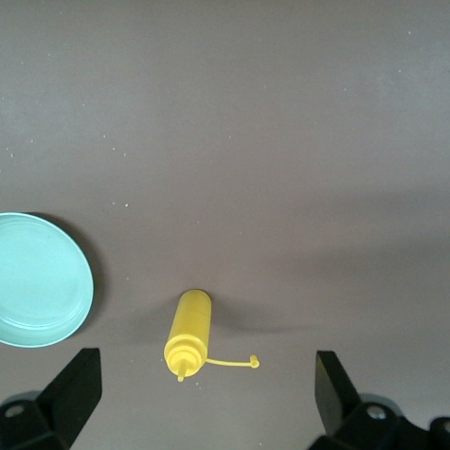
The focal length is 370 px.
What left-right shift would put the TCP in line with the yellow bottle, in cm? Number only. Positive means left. +4
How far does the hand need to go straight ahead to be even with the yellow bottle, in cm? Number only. 20
